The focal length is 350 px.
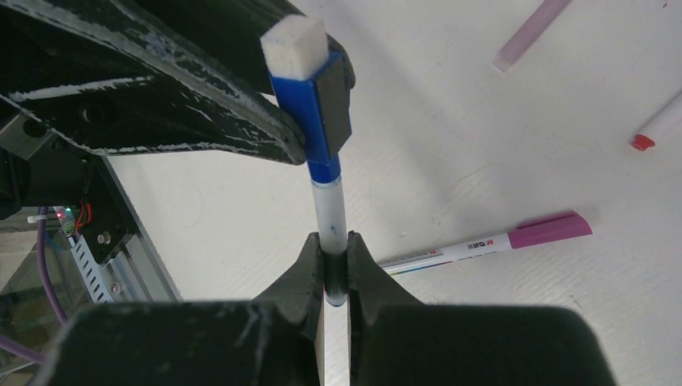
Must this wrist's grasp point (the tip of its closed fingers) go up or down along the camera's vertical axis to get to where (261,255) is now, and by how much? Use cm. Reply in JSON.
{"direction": "down", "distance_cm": 3.2}

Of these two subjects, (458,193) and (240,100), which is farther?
(458,193)

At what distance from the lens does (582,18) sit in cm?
20.1

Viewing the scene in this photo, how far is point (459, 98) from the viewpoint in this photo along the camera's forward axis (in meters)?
0.23

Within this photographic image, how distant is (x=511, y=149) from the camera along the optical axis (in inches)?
8.47

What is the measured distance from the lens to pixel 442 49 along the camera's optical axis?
0.23 meters

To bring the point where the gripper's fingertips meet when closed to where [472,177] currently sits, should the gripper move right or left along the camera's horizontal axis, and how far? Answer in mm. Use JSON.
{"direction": "right", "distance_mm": 86}

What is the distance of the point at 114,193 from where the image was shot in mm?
367

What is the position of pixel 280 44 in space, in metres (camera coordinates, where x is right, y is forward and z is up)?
(-0.012, 0.068, 0.030)

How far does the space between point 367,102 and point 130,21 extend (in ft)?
0.67

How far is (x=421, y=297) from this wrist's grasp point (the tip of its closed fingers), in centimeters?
11.6

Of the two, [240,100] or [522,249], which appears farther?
[522,249]

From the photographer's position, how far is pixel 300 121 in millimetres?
79

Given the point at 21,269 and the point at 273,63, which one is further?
the point at 21,269

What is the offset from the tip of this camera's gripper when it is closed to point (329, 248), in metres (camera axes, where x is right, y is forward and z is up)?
(-0.003, -0.036, 0.000)

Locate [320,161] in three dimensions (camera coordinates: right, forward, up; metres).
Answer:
(-0.005, 0.088, 0.009)

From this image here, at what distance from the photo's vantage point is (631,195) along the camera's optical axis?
0.624 ft

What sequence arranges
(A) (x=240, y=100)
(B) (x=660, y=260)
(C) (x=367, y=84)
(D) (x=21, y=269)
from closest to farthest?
(A) (x=240, y=100), (B) (x=660, y=260), (C) (x=367, y=84), (D) (x=21, y=269)

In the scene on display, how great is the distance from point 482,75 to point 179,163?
274 millimetres

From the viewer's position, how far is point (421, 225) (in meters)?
0.24

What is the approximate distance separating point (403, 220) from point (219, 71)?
0.627ft

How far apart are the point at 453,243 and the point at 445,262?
0.01m

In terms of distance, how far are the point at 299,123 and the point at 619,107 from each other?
20.3 cm

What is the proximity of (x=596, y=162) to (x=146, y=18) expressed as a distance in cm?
22.6

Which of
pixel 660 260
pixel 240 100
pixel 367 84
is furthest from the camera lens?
pixel 367 84

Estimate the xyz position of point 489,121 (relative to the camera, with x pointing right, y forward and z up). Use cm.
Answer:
(9.4, 22.1, 4.8)

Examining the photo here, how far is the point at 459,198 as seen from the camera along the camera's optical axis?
0.23 metres
